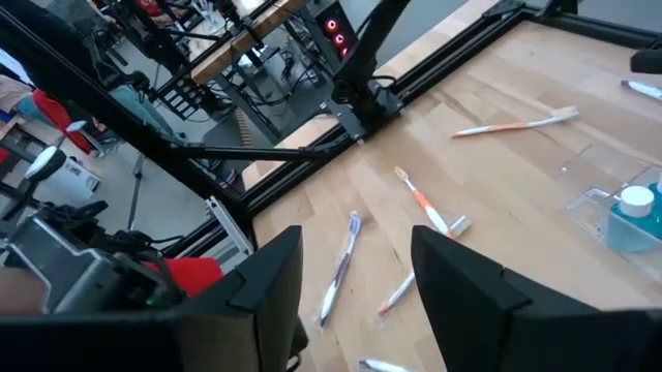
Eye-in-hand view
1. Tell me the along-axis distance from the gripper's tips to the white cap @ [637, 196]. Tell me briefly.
About 19.4 cm, forward only.
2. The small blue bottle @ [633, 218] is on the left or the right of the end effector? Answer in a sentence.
The answer is right.
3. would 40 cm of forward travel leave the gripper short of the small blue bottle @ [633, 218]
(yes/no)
no
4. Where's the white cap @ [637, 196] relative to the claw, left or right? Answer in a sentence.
I'm going with right.
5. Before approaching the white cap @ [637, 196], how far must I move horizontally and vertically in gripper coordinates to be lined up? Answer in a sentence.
Shift 27.9 cm right and 6.6 cm down.
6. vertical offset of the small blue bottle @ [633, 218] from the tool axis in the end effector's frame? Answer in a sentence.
It's 8.9 cm down in the gripper's frame.
